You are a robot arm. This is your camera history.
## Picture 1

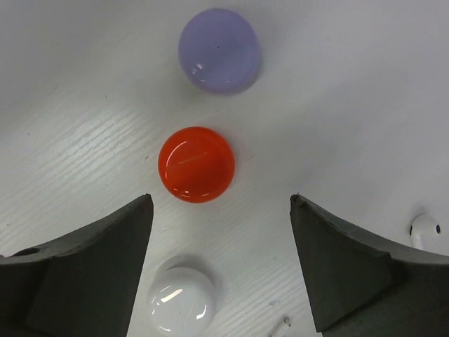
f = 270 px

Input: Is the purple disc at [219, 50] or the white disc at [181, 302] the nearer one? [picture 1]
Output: purple disc
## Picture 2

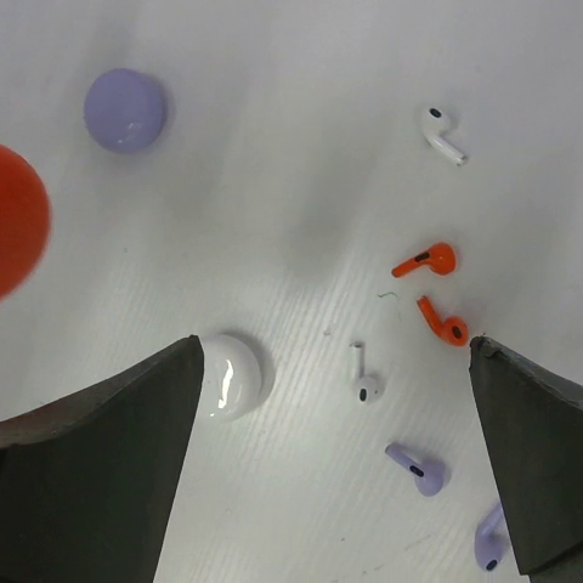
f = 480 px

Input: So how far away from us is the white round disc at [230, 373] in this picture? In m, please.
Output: 0.266
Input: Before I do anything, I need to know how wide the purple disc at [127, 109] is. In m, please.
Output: 0.051
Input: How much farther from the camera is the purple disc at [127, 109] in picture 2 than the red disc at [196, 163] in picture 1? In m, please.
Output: 0.105
